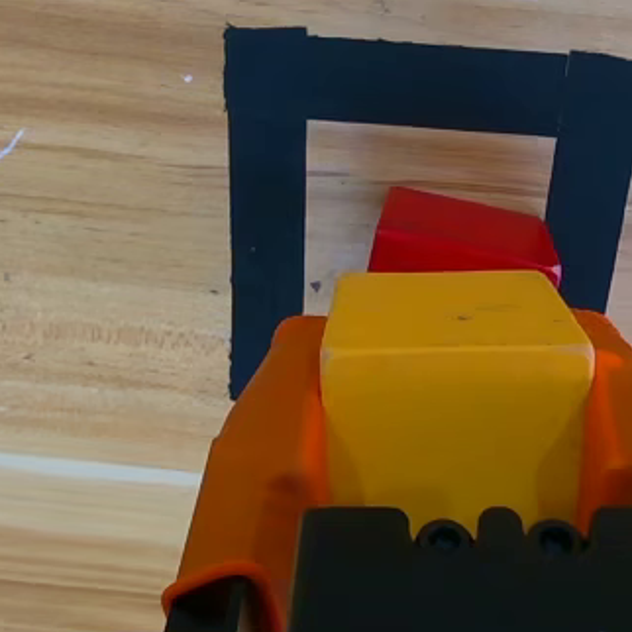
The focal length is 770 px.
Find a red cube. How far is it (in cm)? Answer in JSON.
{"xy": [462, 230], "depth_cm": 17.7}
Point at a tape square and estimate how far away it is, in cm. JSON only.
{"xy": [267, 201], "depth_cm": 20.0}
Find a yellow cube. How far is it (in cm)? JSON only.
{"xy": [458, 371], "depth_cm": 11.4}
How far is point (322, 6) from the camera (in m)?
0.18
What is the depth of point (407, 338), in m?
0.12
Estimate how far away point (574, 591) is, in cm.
7.3
